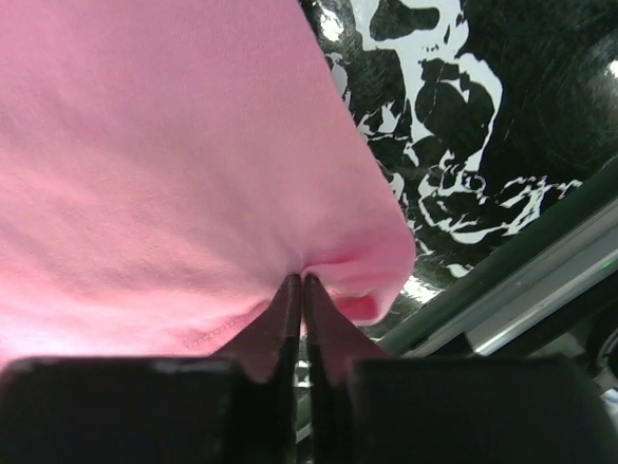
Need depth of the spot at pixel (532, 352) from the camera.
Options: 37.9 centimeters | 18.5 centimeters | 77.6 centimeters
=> 18.5 centimeters
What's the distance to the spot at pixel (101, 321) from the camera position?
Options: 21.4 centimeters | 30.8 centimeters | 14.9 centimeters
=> 14.9 centimeters
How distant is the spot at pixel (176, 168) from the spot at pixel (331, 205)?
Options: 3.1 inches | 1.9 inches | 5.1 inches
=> 1.9 inches
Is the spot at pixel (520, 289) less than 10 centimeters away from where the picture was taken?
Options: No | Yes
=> No
